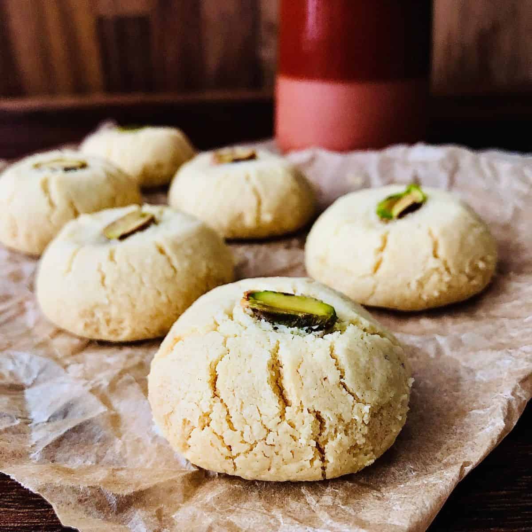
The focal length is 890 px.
**Report the depth value at the spot at column 16, row 346. Round it. Write numbers in words.**
nineteen centimetres

**The sliced pistachio near column 289, row 309 and the spot at column 365, row 444: distance? Round it. Write numbers in words.**
three centimetres

**The round pale cookie near column 278, row 388 vs the spot at column 427, row 215: is the first one nearer the camera? Write 1 for yes and 0 for no.**
1

